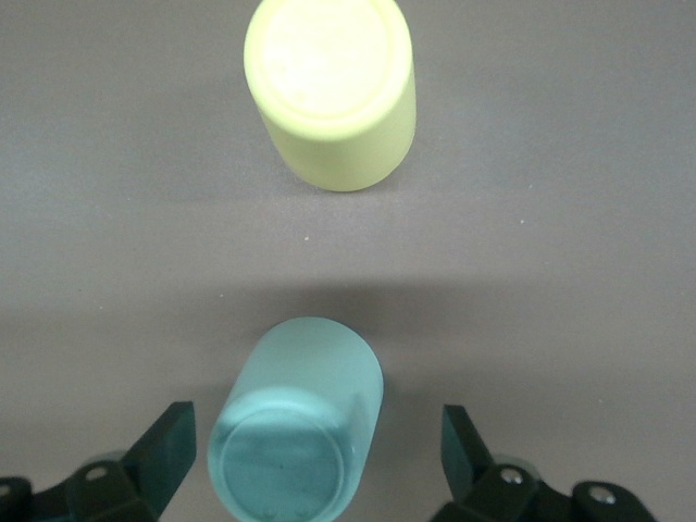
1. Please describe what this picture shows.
Two pastel-coloured cups, one pale yellow-green and one light blue, rest on a plain grey surface, with the dark fingers of a gripper visible at the lower edge.
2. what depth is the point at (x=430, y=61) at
21.6 centimetres
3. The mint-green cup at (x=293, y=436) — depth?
14.0 centimetres
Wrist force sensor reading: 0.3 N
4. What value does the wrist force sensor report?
The wrist force sensor reports 0.3 N.
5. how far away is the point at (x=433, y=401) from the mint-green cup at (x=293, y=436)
10.9 centimetres
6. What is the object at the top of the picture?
A pale yellow-green cup.
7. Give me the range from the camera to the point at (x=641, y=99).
21.2 centimetres
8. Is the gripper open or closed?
The gripper is open.
